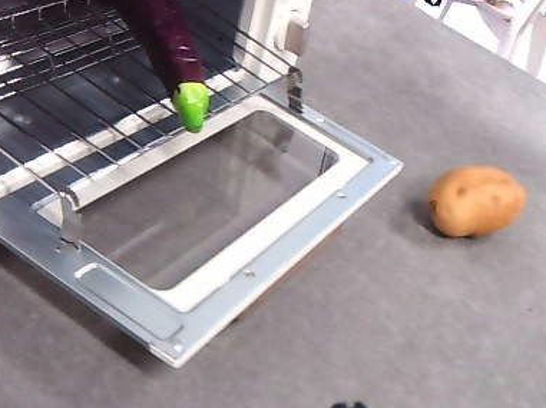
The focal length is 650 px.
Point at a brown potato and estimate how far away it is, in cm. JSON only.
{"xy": [476, 201], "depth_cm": 55.8}
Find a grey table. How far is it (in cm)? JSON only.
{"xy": [452, 337], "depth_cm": 51.0}
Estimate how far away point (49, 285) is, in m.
0.43
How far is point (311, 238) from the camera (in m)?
0.46
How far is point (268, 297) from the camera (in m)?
0.48
